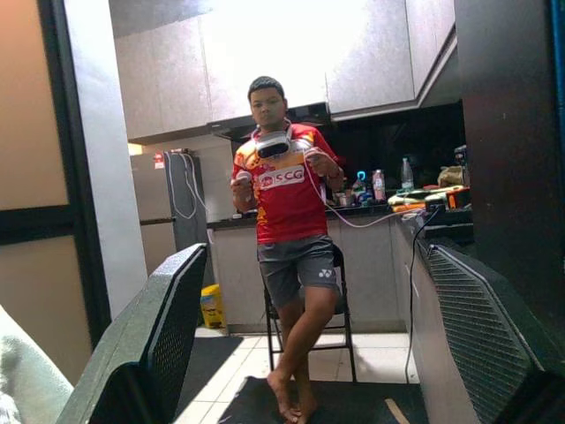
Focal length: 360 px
[INFO] camera depth of the person at (287, 266): 137.8 cm
